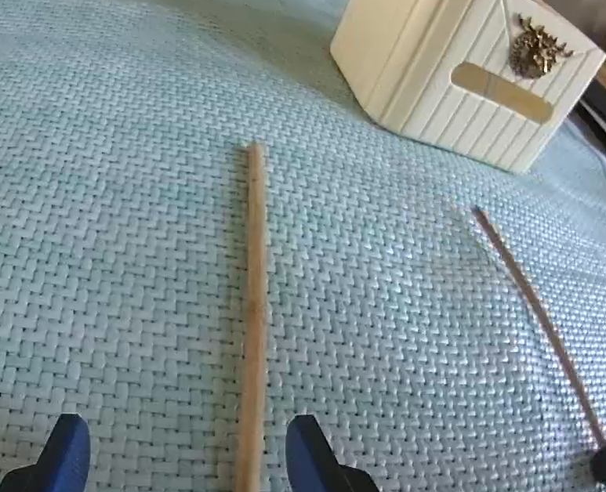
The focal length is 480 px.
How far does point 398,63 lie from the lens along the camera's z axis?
0.285 metres

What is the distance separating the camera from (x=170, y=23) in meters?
0.316

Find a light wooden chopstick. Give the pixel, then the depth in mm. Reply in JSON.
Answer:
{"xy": [252, 379], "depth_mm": 155}

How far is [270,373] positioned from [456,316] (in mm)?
101

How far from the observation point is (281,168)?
23.9cm

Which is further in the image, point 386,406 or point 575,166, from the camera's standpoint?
point 575,166

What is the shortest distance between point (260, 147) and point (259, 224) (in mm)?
56

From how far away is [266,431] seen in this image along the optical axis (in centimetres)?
14.4

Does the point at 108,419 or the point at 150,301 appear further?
the point at 150,301

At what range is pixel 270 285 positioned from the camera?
0.185 meters

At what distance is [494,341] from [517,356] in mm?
15

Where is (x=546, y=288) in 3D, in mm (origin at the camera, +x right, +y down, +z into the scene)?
(152, 21, 271)

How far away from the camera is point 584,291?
0.962 ft

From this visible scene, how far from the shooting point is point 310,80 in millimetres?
323

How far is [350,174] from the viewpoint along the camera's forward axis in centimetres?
25.8

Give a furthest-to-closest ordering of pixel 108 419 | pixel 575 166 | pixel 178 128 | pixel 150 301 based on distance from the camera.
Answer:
pixel 575 166, pixel 178 128, pixel 150 301, pixel 108 419

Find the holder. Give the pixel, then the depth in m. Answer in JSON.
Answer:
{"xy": [463, 50], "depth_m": 0.266}

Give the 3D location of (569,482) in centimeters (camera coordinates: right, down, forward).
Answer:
(13.0, 9.9, 18.0)

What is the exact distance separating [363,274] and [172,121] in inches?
4.73
